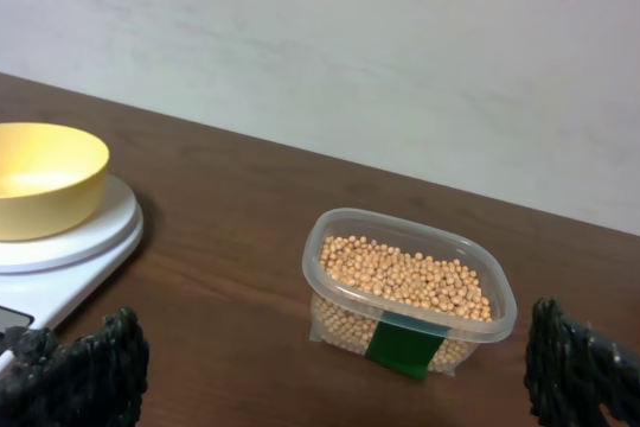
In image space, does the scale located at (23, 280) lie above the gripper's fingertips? Yes.
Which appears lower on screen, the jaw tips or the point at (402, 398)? The point at (402, 398).
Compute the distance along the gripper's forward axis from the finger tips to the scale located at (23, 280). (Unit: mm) 151 millimetres.
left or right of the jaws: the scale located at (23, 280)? Left.
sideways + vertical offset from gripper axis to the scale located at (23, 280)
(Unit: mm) 218 millimetres to the left, then 85 millimetres down.
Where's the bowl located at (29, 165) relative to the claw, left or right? Left.
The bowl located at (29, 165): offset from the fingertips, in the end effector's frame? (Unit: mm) 259 millimetres to the left, then 29 millimetres down, then 239 millimetres forward.
